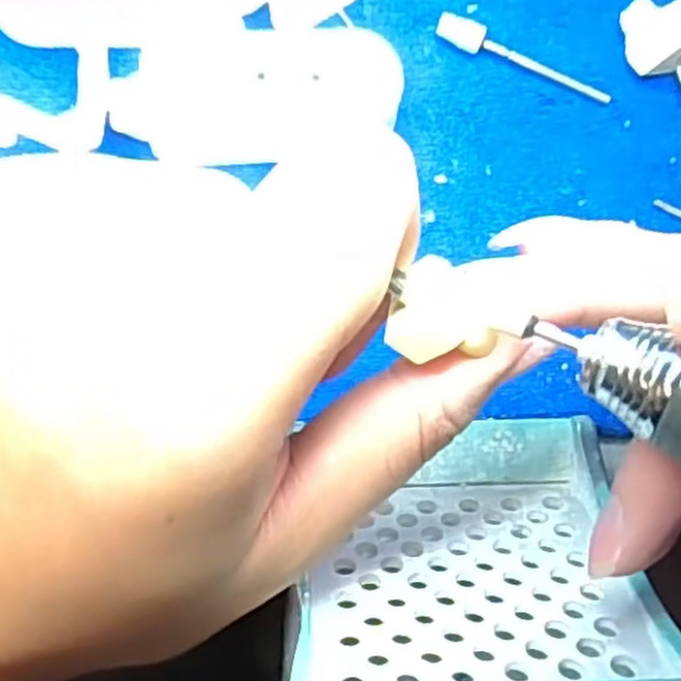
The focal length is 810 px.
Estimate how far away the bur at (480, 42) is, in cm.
21.3
